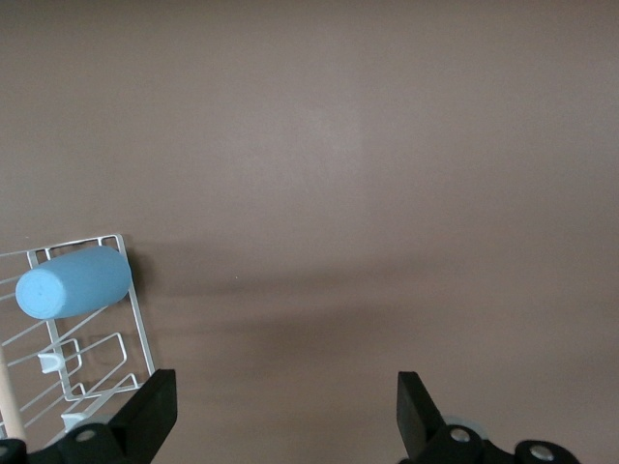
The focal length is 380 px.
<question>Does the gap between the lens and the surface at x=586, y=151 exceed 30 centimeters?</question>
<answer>Yes</answer>
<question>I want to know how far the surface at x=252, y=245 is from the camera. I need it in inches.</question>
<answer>About 20.6 inches</answer>
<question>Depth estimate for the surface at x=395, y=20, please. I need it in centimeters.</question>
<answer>About 48.8 centimeters</answer>
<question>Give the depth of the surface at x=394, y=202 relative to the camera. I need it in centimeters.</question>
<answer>About 51.6 centimeters</answer>
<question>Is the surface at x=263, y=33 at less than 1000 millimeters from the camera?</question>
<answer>Yes</answer>
